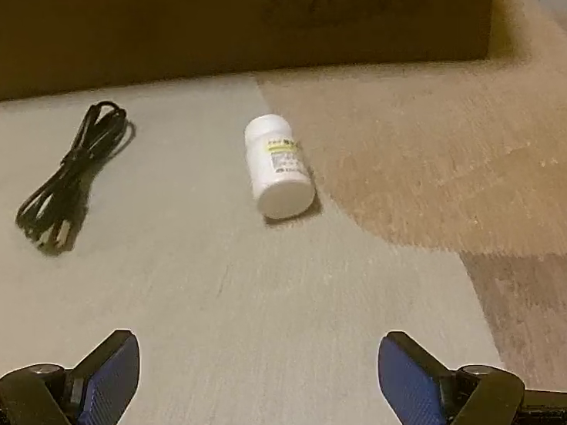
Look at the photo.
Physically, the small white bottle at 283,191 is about 5.1 cm in length.
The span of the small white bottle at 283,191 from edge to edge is 2.5 cm.
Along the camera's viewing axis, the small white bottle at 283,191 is 26.1 cm out.
